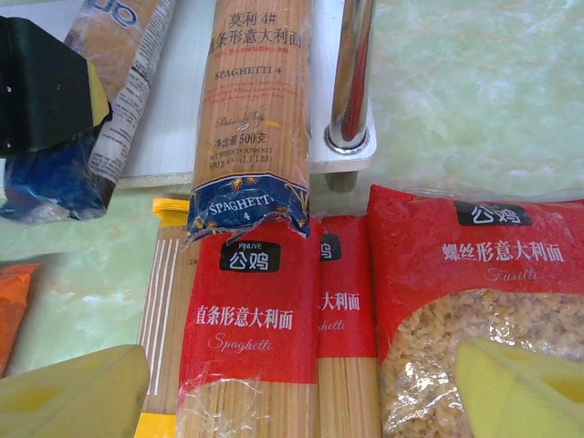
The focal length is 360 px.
Query: Is the camera closer to the red bag near (474, 302) than to the surface at (430, 23)? True or false?
Result: true
Query: So how far away from us is the surface at (519, 197) in this picture? Roughly is fine.
Result: approximately 292 mm
Query: What distance separates the surface at (251, 152) from the camera? Roughly is fine.
Result: approximately 212 mm
Query: From this vantage point, how far off is the surface at (509, 215)? Roughly is fine.
Result: approximately 244 mm
Query: is the surface at (377, 306) closer than 360 mm to the camera
True or false?
Result: true
